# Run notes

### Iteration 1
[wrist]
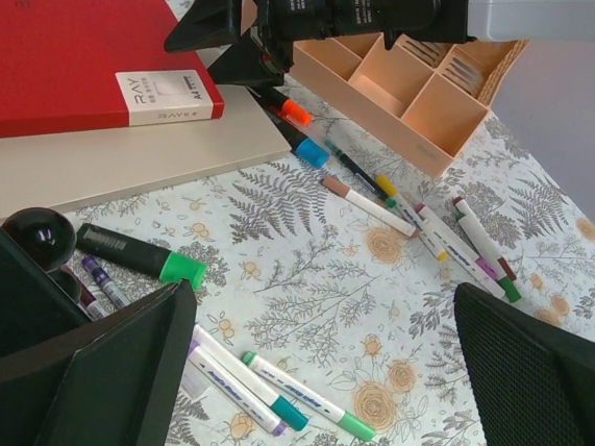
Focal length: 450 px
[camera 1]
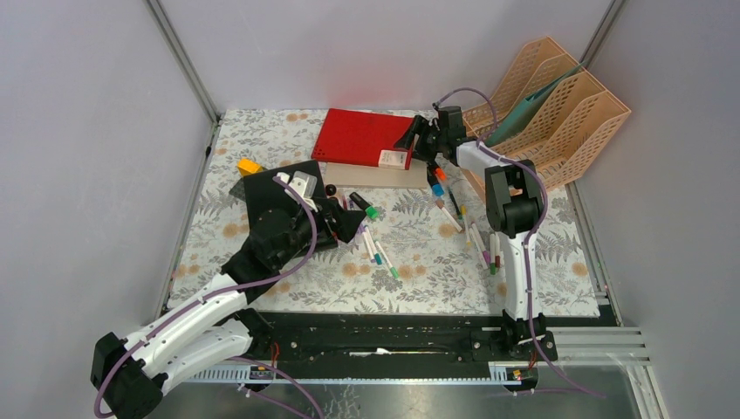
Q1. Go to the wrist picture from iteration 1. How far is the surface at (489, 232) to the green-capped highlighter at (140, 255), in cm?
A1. 41.3

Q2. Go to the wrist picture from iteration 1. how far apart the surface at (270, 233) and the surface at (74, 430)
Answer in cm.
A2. 36.3


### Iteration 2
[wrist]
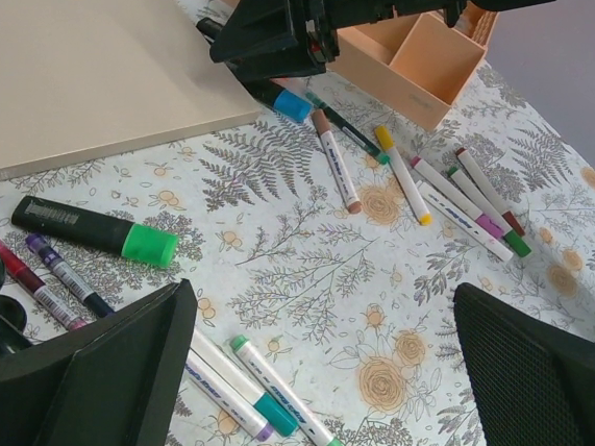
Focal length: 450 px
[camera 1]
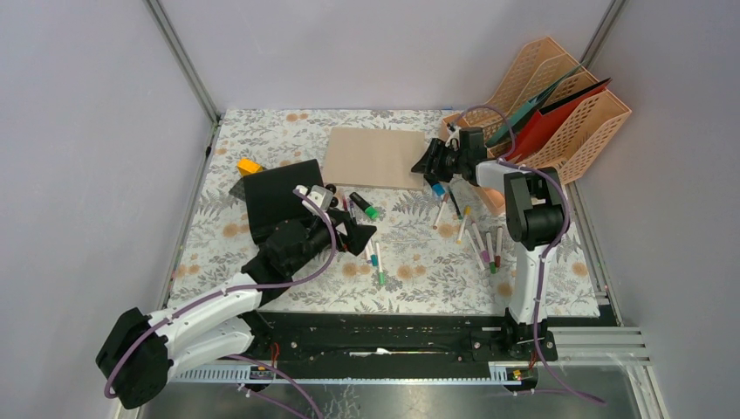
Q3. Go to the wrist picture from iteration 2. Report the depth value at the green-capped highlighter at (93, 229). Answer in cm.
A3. 31.5

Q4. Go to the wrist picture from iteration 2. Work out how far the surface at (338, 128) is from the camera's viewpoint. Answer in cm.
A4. 47.5

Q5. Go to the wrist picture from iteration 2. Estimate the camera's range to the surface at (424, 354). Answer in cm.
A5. 35.9

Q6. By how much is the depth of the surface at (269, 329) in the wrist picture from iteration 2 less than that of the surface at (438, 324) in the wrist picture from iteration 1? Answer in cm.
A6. 11.8

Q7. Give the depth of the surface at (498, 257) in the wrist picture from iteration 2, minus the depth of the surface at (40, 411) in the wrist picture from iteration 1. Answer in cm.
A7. 37.5

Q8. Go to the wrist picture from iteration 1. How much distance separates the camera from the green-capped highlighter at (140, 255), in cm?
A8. 37.2

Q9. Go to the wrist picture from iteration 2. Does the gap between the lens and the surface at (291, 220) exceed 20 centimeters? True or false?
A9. True

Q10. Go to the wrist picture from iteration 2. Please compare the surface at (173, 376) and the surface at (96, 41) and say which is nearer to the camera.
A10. surface at (173, 376)

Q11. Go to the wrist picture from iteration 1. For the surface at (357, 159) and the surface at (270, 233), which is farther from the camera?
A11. surface at (357, 159)

